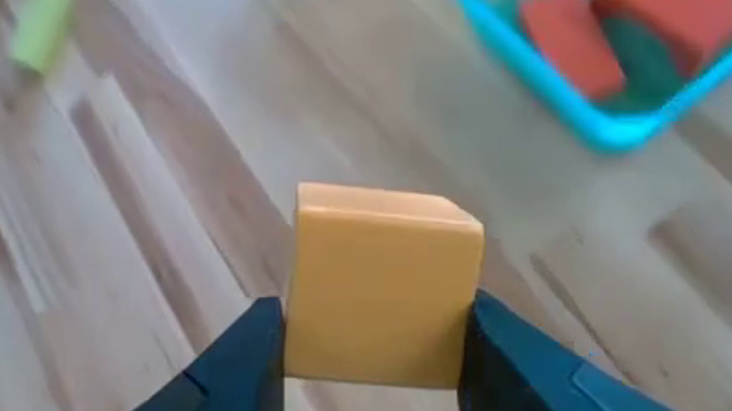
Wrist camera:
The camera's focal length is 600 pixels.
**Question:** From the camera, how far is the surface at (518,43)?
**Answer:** About 0.258 m.

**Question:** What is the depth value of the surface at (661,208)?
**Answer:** About 0.289 m.

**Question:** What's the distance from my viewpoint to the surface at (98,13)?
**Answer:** About 0.422 m.

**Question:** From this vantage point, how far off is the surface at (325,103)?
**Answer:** About 0.351 m.

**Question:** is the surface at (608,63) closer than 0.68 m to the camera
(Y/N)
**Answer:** Y.

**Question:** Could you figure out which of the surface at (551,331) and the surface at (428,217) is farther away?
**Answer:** The surface at (551,331).

